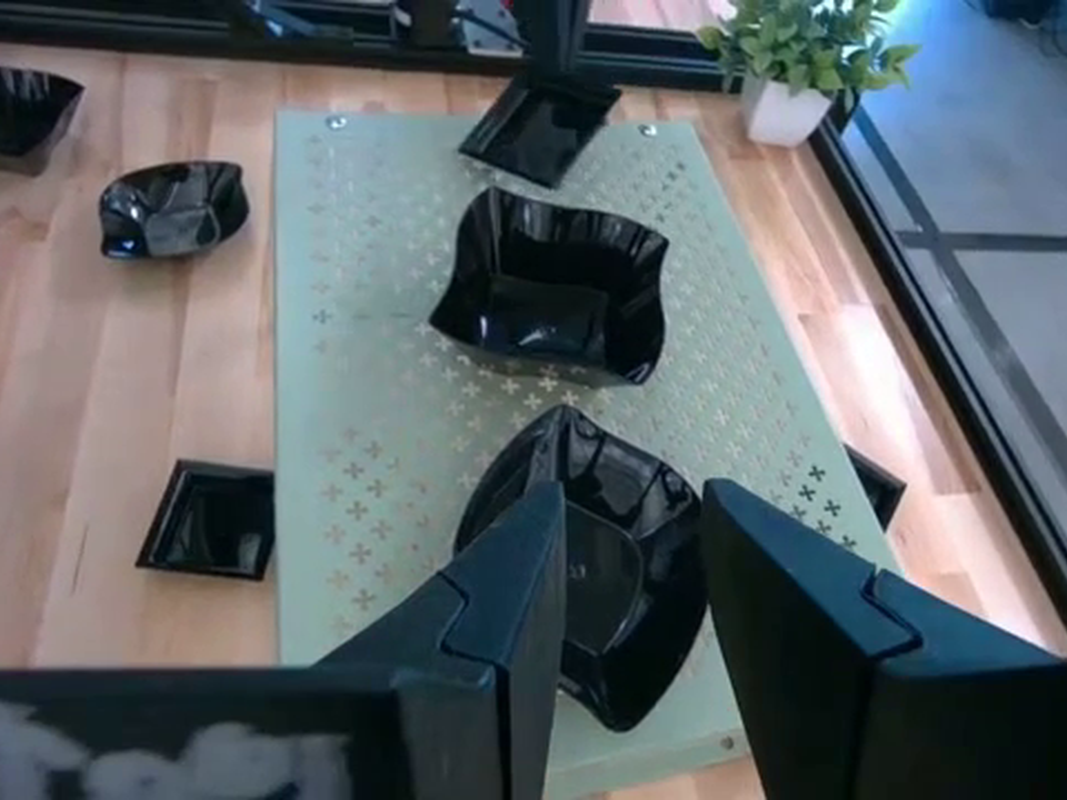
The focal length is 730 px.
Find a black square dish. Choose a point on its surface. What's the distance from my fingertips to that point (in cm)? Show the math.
Where the fingertips would meet: at (650, 522), depth: about 10.9 cm
Black square dish: at (212, 530), depth: about 38.0 cm
Ahead = object depth - fingertip depth = 38.0 - 10.9 = 27.1 cm
Right of the fingertips: about -20.4 cm
Down from the fingertips: about 5.1 cm
Distance = sqrt(ahead^2 + right^2 + down^2) = sqrt(27.1^2 + (-20.4)^2 + 5.1^2) = 34.3 cm
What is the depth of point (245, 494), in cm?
39.4
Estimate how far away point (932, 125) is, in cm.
246.4
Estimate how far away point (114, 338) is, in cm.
44.1
